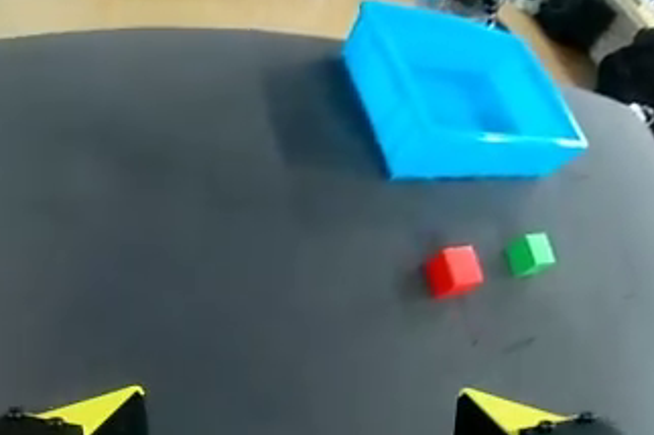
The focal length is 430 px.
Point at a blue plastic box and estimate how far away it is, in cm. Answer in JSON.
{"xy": [464, 114], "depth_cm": 42.3}
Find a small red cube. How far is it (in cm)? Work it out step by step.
Pixel: (455, 271)
Opposite edges: (444, 246), (459, 293)
Size in the image = √((459 - 444)² + (293 - 246)²) = 49 px
Real size ≈ 3.6 cm
Depth = focal length × real size / size in the image = 430 × 3.6 / 49 = 31.6 cm
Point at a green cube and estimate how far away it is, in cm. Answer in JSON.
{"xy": [529, 255], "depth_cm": 33.6}
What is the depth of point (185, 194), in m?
0.297
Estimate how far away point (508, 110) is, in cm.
45.6
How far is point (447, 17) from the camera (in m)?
0.383
